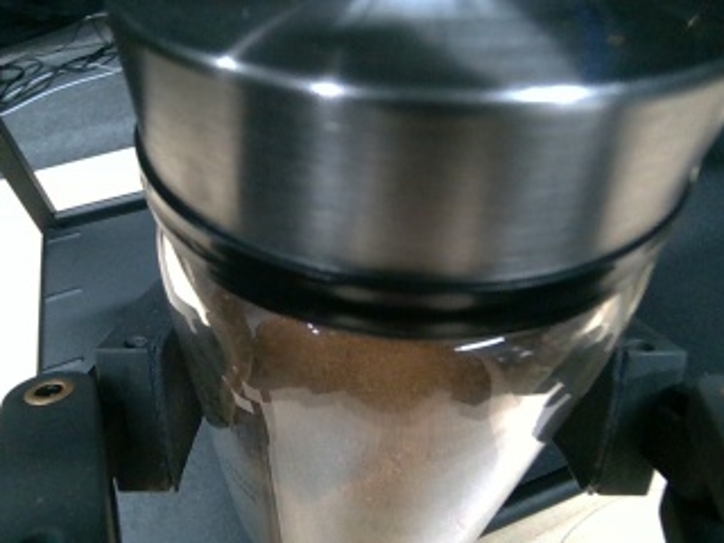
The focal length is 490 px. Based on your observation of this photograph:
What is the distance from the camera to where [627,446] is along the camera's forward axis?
0.262 feet

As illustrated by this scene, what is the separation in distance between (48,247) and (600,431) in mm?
270

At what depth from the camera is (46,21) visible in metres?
1.967

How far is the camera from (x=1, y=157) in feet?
0.757

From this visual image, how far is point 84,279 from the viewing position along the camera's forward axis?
0.766 feet

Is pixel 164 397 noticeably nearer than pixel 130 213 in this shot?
Yes

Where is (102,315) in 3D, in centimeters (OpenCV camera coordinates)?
(-12.0, 2.0, 21.8)

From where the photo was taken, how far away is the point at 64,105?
185.0 cm

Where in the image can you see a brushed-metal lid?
(397, 170)

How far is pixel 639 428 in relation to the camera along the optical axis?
0.079m

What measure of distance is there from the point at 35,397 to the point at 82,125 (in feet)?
6.669

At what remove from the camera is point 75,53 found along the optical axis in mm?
1982

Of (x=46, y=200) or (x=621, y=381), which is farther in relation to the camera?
(x=46, y=200)

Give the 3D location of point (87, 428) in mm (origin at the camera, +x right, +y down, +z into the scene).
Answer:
(-35, 20, 59)

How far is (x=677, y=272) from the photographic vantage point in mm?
256

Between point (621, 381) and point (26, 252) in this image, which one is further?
point (26, 252)

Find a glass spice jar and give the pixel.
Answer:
[351,451]

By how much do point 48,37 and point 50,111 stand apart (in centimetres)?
44.9

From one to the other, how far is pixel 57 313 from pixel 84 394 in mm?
188
